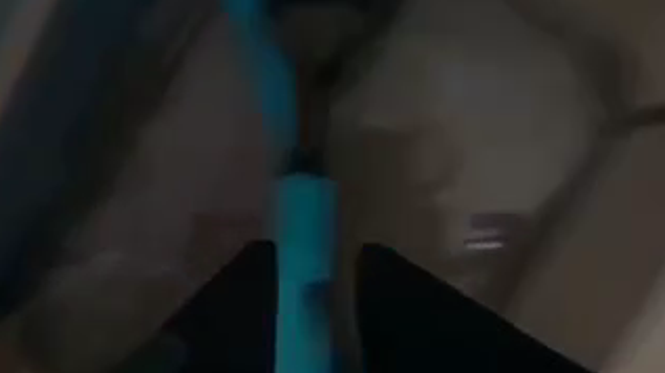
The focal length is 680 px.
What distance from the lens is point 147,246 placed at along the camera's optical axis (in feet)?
0.636

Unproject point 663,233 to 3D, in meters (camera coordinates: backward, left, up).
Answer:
(-0.192, -0.088, -0.012)

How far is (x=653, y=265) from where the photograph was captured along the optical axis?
192 mm

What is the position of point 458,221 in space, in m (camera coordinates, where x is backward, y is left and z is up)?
(-0.193, -0.034, -0.009)

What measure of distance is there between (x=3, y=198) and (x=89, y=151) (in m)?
0.028

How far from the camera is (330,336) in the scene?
0.189m

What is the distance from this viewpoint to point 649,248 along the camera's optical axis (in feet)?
0.630

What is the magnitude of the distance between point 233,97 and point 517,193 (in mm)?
83

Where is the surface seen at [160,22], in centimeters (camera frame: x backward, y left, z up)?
(-18.8, 4.9, 4.7)

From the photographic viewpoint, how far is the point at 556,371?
6.8 cm

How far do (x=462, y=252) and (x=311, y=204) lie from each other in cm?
4.6

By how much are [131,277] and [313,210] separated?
0.060m

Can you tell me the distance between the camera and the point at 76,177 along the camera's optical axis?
190 mm

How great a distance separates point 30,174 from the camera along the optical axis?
0.176 m

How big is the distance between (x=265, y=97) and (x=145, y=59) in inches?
1.44

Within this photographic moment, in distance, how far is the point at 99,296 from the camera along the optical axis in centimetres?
19.4

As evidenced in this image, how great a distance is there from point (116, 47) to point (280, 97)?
4.7 cm

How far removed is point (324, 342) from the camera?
0.579 ft
